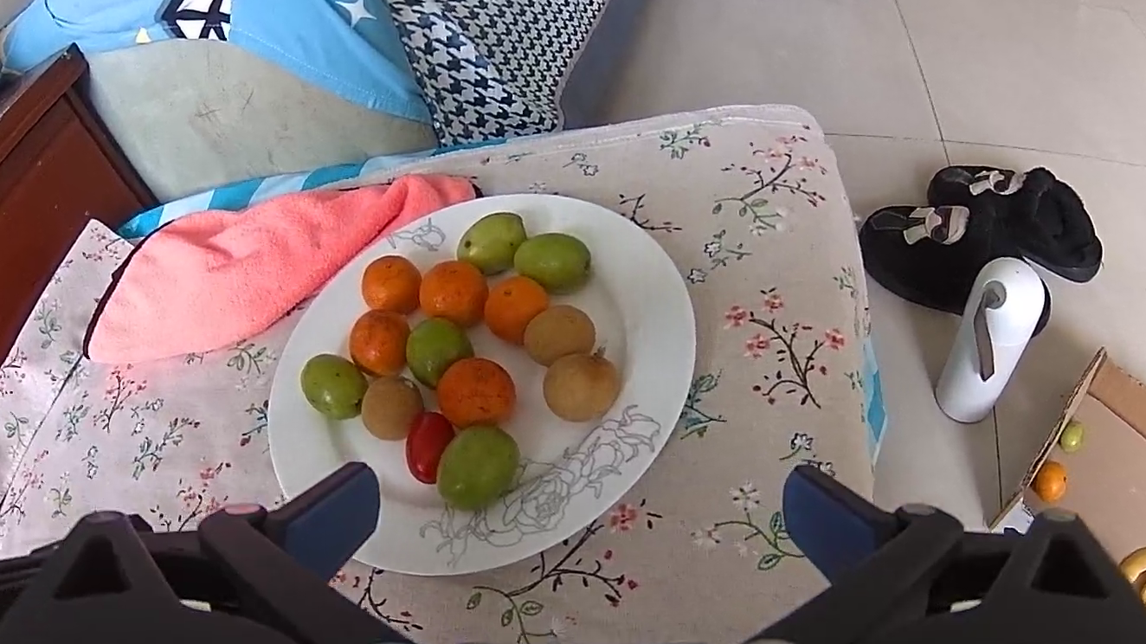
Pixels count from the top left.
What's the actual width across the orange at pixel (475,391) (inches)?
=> approx. 1.3 in
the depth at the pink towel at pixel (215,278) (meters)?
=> approx. 0.353 m
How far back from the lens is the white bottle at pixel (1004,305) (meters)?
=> approx. 0.412 m
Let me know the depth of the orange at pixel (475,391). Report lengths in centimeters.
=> approx. 25.1 cm
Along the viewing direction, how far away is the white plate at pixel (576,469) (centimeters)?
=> approx. 24.0 cm
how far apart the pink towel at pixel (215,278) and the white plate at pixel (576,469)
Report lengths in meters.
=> approx. 0.264 m
